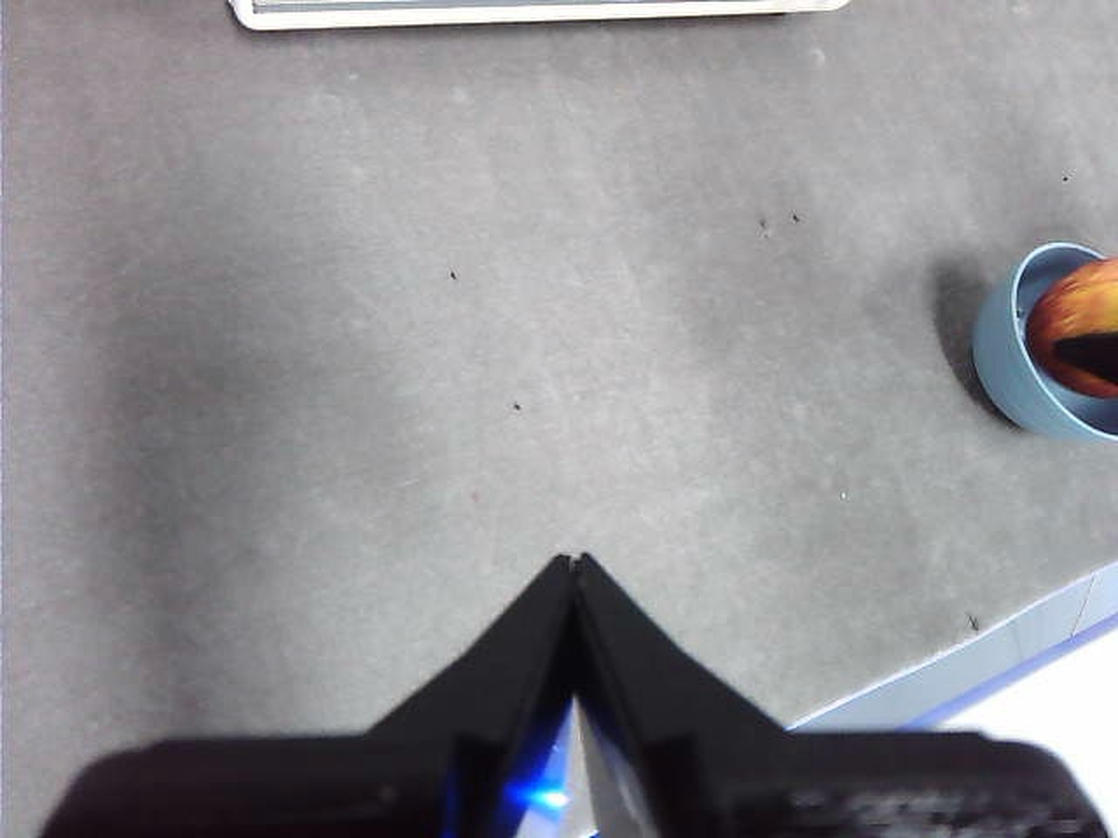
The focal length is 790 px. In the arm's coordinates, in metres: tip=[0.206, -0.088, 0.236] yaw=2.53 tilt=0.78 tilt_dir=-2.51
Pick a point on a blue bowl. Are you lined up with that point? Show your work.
Blue bowl: pixel (1042, 405)
Where the gripper would land if lowered vertically: (405, 686)
Offset right in the image ≈ 0.330 m
Offset up in the image ≈ 0.148 m
Image right, in the arm's axes = (cos(yaw), sin(yaw)) = (cos(2.53), sin(2.53)) = (-0.819, 0.574)
Image up, in the arm's axes = (-sin(yaw), cos(yaw)) = (-0.574, -0.819)
Move = offset right · image right + offset up · image up = 0.330 · (-0.819, 0.574) + 0.148 · (-0.574, -0.819) = (-0.355, 0.068) m
Goal = tip + move = (0.206, -0.088) + (-0.355, 0.068) = (-0.149, -0.020) m
Length of the move = √((-0.355)² + 0.068²) = 0.361 m
Lined up (within 0.02 m)? 0.361 ≥ 0.02, so no
